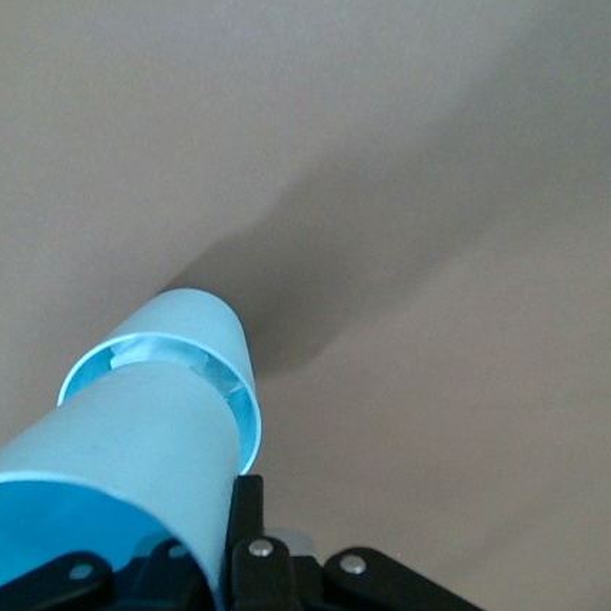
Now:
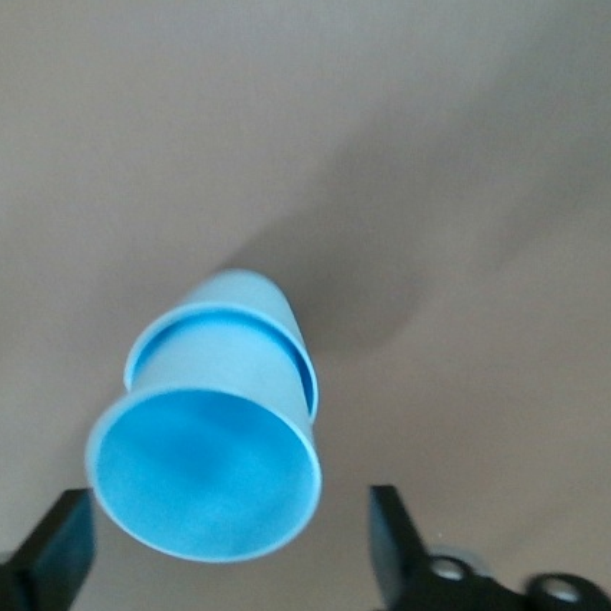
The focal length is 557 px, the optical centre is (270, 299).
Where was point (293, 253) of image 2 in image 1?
[246, 266]
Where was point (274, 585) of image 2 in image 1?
hidden
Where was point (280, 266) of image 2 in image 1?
[232, 279]
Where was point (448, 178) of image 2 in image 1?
[408, 191]
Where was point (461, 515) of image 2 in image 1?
[418, 535]
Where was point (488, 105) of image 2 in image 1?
[450, 117]
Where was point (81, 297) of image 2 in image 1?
[22, 308]
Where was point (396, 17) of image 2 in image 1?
[355, 22]
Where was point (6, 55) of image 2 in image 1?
out of view
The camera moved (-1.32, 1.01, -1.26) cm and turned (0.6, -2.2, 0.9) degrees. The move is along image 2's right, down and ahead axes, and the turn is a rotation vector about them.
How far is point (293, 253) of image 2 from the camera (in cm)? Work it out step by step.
Same point in image 1: (246, 266)
Lens distortion: small
With the camera's turn undone = (246, 266) rotated by (-0.6, 2.2, -0.9) degrees = (267, 272)
Parallax in x = 267 - 293 = -26 px
Pixels from centre = 267 - 270 = -3 px
Depth = (focal length * move right - pixels from centre * move ahead) / parallax = (557 * (-1.32) - (-3) * (-1.26)) / (-26) = (-735.24 - 3.78) / (-26) = -739.02 / (-26) = 28.4 cm
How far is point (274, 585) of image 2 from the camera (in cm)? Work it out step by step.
Same point in image 1: hidden, so can't triangulate
Depth by eye ~ 34.9 cm
